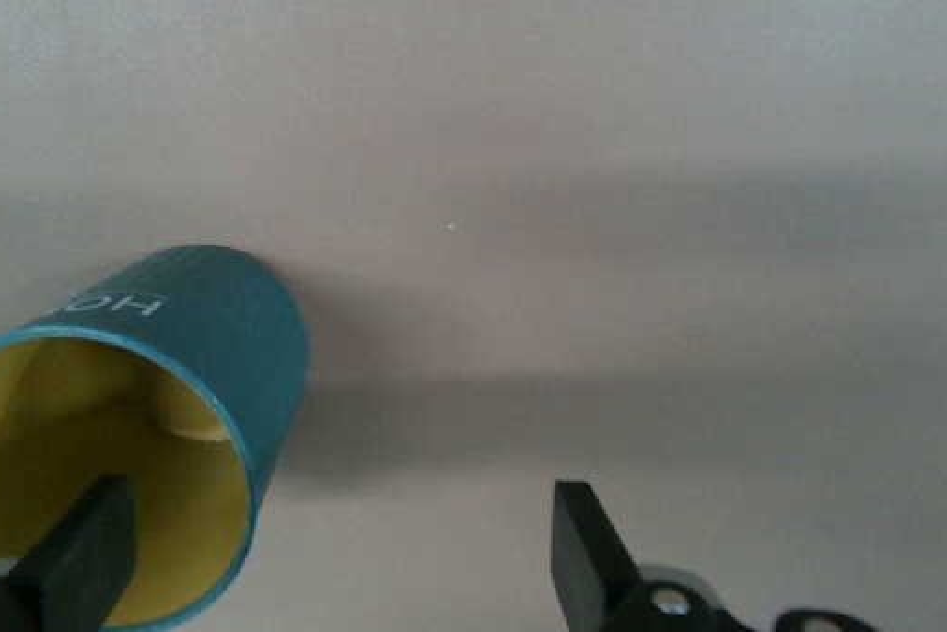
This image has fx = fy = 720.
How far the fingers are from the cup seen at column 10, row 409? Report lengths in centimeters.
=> 10.7
